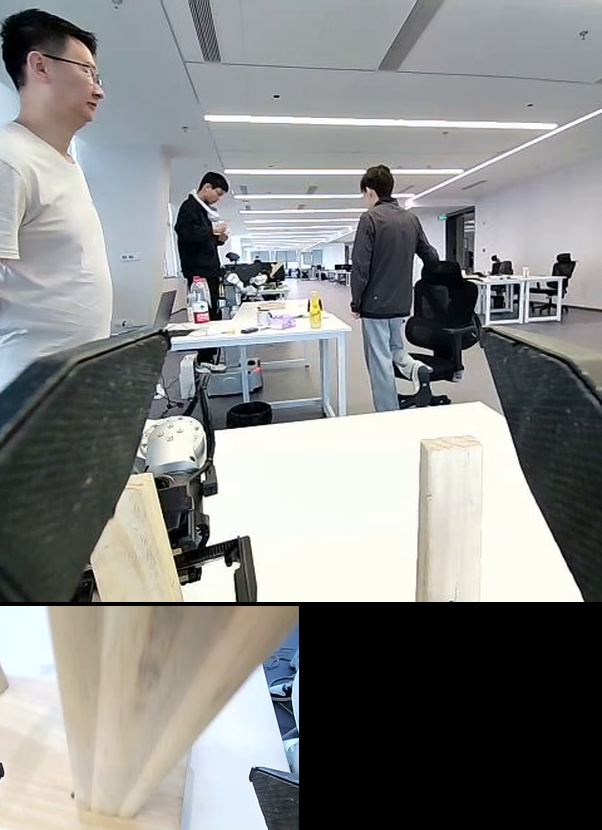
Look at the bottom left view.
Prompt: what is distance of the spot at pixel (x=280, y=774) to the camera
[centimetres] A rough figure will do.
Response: Estimated at 9 centimetres.

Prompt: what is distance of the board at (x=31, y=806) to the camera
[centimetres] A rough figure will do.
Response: Estimated at 17 centimetres.

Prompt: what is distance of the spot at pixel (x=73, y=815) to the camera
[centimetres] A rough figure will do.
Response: Estimated at 17 centimetres.

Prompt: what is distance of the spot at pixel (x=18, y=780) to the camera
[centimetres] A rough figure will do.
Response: Estimated at 19 centimetres.

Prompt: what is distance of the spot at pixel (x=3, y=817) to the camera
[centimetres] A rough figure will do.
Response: Estimated at 17 centimetres.

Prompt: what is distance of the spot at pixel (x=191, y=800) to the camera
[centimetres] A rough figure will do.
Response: Estimated at 19 centimetres.

